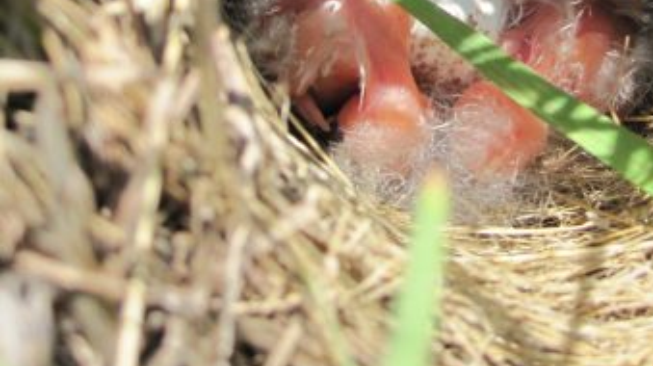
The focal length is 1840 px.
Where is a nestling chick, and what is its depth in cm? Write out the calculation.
Pixel: (563, 62)
Endpoints: (457, 168), (613, 12)
Span in pixels = sqrt((613 - 457)^2 + (168 - 12)^2) = 221 px
Physical span ≈ 2.7 cm
Depth = focal length * physical span / span in pixels = 1840 * 2.7 / 221 = 22.5 cm
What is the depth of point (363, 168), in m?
0.215
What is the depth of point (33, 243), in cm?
16.3
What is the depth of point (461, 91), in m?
0.231
